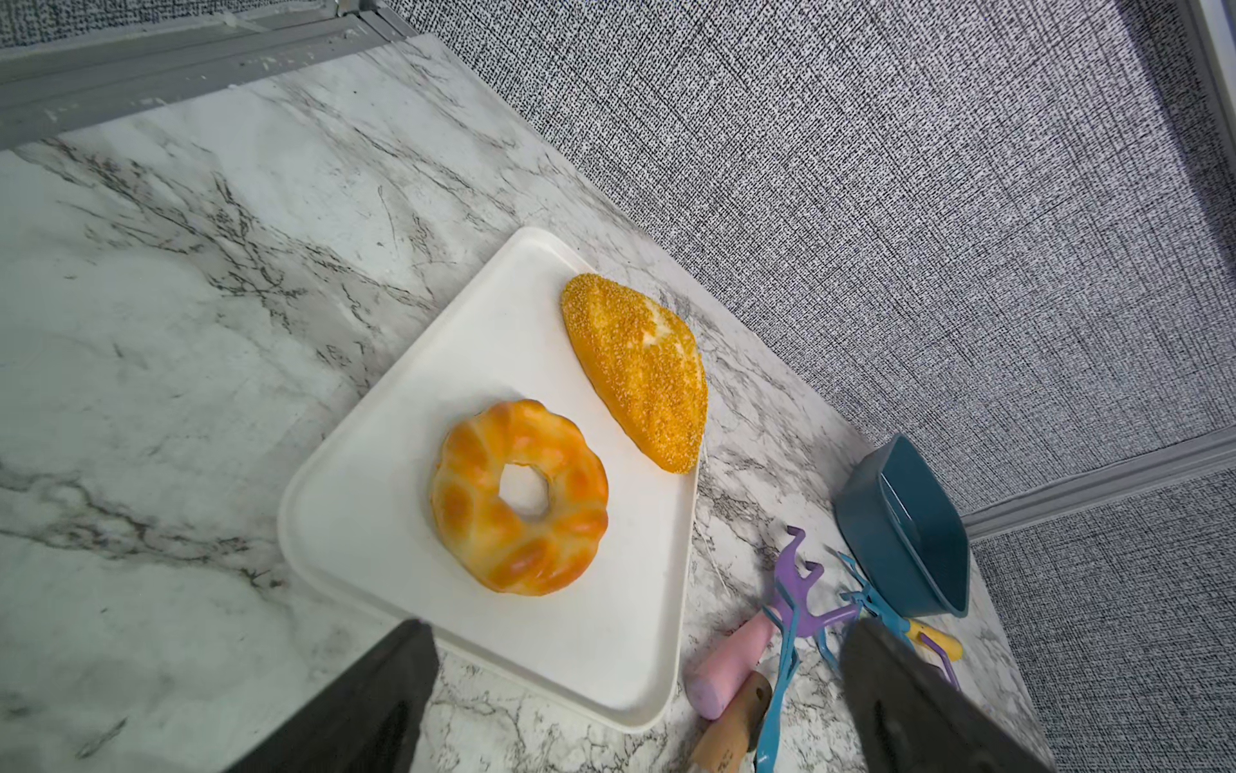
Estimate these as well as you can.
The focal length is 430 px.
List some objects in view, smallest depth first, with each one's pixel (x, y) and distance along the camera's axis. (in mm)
1. white tray: [355, 522]; 194 mm
2. golden oval bread: [505, 552]; 205 mm
3. yellow cylindrical object: [723, 748]; 239 mm
4. blue plastic toy: [770, 748]; 254 mm
5. pink cylindrical object: [710, 688]; 256 mm
6. purple plastic toy: [709, 688]; 256 mm
7. golden oval bread: [644, 362]; 319 mm
8. blue plastic toy: [868, 599]; 430 mm
9. teal plastic container: [904, 584]; 430 mm

